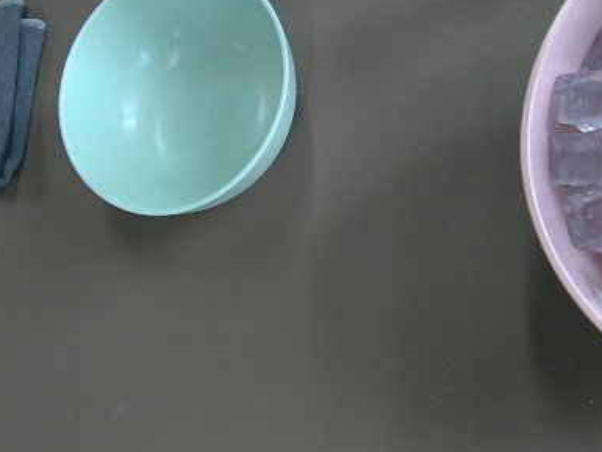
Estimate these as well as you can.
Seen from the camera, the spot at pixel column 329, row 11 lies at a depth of 41 cm.
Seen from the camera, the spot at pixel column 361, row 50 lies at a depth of 40 cm.
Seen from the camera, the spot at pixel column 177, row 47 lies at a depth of 42 cm.
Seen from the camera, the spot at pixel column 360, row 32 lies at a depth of 40 cm.
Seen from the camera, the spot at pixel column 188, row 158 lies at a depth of 42 cm.
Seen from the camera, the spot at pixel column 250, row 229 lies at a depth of 41 cm.
